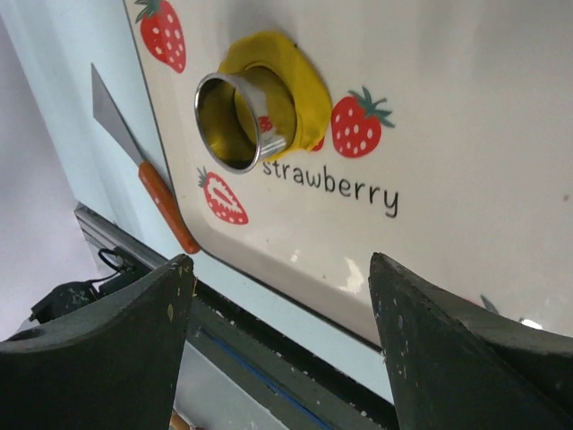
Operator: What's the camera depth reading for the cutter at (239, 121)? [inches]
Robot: Approximately 10.2 in
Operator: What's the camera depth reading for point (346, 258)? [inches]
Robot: Approximately 10.0 in
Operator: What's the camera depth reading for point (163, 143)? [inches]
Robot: Approximately 13.5 in
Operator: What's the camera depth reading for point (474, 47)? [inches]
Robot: Approximately 5.9 in
